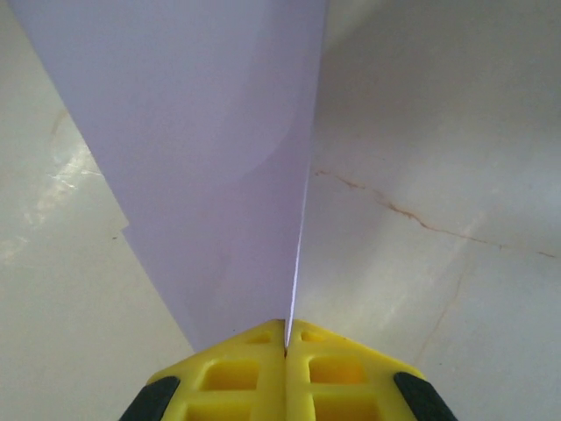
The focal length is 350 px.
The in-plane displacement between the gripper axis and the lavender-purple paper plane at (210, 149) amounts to 2.3 centimetres to the left and 4.3 centimetres up.
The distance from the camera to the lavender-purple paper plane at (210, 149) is 10.5 centimetres.
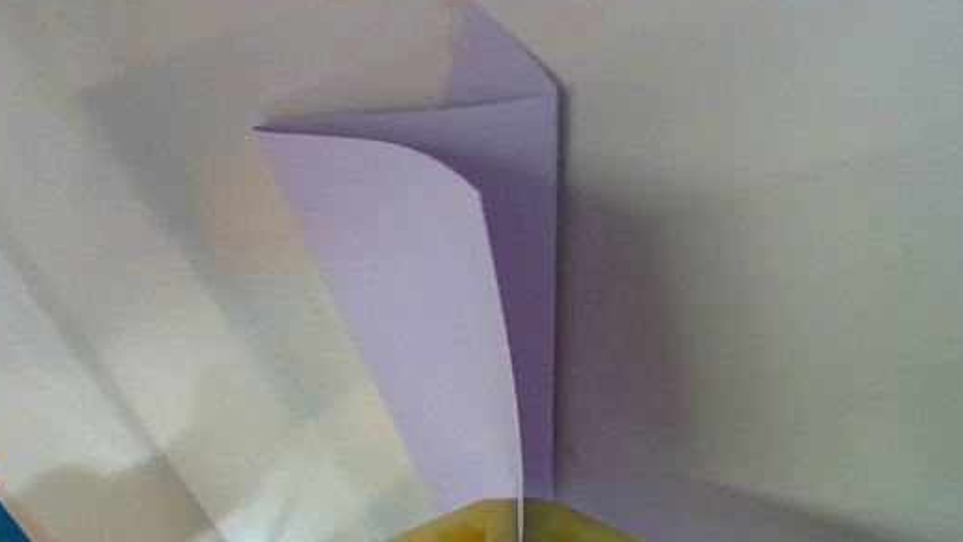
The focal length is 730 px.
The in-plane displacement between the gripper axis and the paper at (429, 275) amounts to 1.5 centimetres to the left and 1.7 centimetres up.
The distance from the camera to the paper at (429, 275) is 12.3 centimetres.
